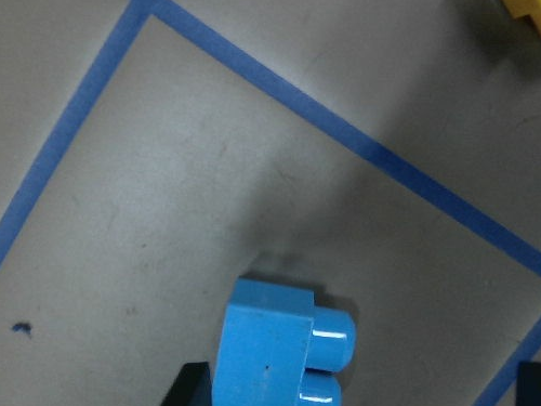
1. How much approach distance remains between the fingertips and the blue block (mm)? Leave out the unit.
51
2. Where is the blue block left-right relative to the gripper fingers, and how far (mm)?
left: 32
